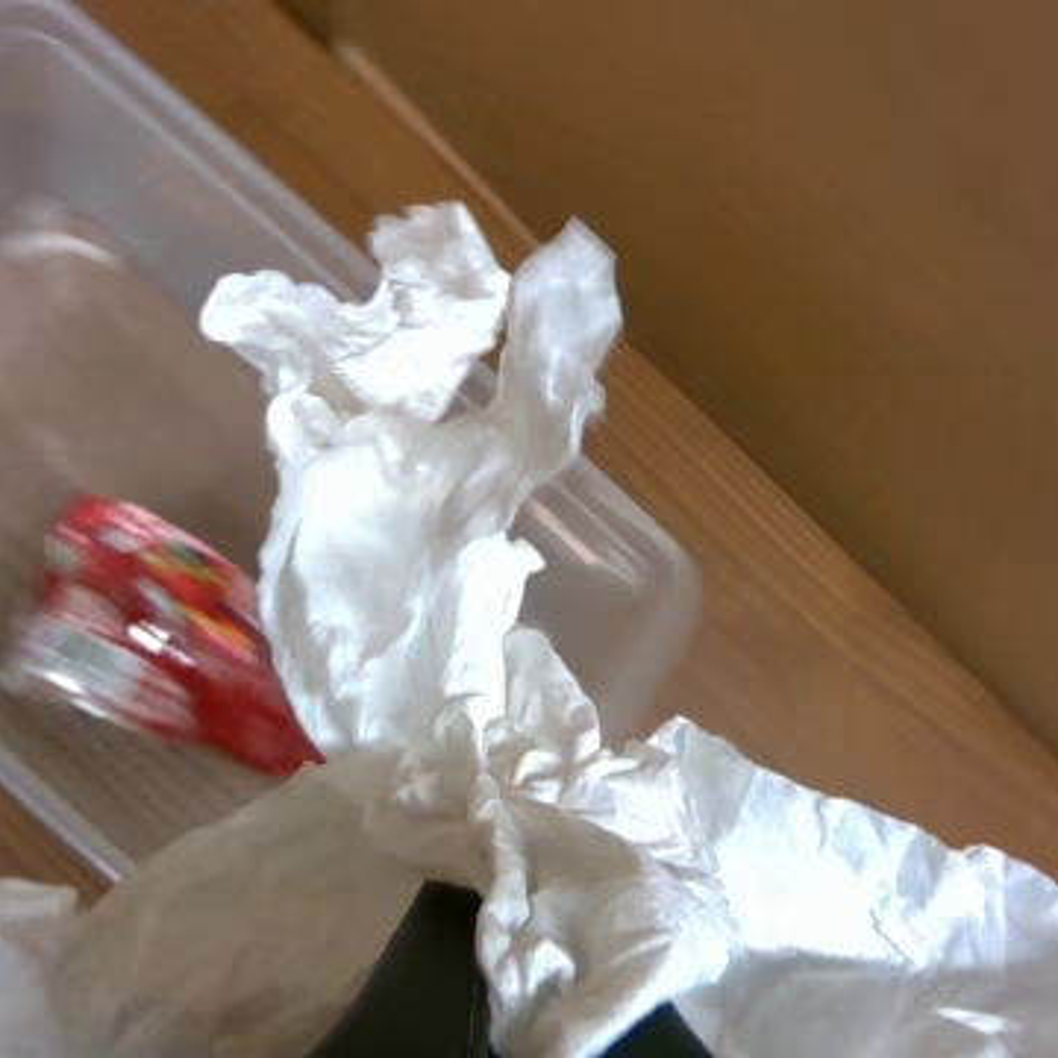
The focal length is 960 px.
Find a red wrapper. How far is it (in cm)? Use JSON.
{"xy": [139, 645], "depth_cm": 32.1}
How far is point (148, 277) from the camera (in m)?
0.404
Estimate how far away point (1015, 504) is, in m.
0.371
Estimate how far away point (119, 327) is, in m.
0.395
